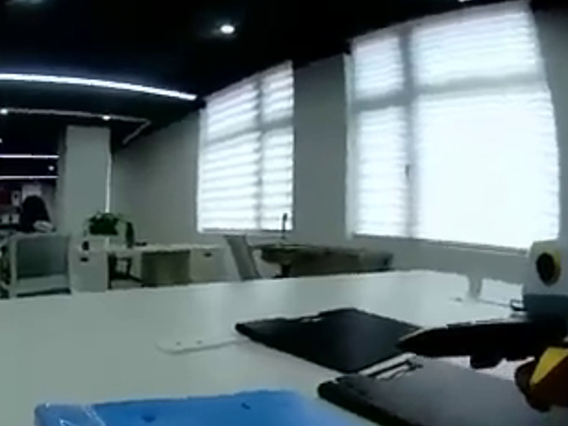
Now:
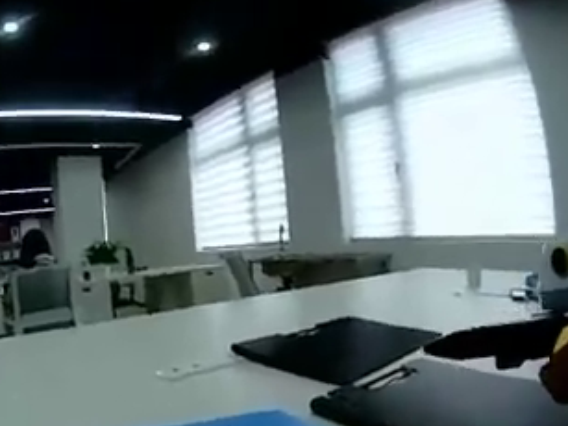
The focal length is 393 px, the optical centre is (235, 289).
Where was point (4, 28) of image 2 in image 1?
out of view
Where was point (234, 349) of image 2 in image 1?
[238, 328]
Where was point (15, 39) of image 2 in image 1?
[39, 4]
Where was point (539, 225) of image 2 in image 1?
[542, 241]
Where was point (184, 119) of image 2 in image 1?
[197, 99]
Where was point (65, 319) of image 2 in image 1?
[60, 287]
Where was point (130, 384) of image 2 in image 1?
[131, 354]
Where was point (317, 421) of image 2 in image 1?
[324, 404]
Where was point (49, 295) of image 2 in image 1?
[46, 262]
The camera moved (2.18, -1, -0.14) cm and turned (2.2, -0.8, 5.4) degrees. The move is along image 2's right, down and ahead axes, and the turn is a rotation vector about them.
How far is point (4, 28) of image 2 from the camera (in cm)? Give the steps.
Same point in image 1: out of view, so can't triangulate
Estimated depth ≈ 220.6 cm
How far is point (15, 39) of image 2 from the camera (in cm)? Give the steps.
Same point in image 1: (39, 4)
Lens distortion: too large to triangulate
Estimated depth ≈ 241.9 cm
